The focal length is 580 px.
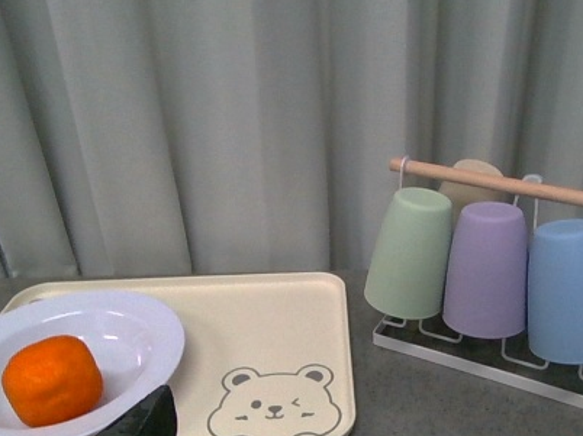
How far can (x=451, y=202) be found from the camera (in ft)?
1.74

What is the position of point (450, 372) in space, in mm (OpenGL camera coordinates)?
(150, -147, -526)

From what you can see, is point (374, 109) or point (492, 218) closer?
point (492, 218)

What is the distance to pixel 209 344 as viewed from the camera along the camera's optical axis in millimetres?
603

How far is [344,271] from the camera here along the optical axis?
2.363ft

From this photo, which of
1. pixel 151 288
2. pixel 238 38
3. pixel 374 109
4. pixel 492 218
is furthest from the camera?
pixel 151 288

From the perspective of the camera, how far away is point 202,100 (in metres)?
0.65

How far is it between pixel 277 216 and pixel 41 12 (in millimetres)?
319

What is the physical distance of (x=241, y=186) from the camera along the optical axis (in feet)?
2.25

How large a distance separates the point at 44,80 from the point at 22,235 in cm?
19.1

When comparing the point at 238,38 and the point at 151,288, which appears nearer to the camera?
the point at 238,38

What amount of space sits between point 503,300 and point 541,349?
2.02 inches

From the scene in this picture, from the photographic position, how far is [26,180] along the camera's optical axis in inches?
27.37

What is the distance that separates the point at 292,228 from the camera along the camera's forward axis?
0.71 m

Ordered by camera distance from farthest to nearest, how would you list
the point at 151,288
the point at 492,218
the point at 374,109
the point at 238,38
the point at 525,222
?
the point at 151,288
the point at 374,109
the point at 238,38
the point at 525,222
the point at 492,218

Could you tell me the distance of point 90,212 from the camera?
72.7 centimetres

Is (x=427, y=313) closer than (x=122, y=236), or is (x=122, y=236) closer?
(x=427, y=313)

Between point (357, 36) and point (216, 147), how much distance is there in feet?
0.64

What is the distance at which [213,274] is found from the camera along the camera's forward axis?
745 millimetres

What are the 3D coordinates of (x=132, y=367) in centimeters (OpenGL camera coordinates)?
(-15.5, -14.7, -57.5)

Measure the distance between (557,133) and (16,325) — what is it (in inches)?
24.55

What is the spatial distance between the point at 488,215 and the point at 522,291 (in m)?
0.07

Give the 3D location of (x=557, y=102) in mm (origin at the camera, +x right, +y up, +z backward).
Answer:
(304, 134, -644)
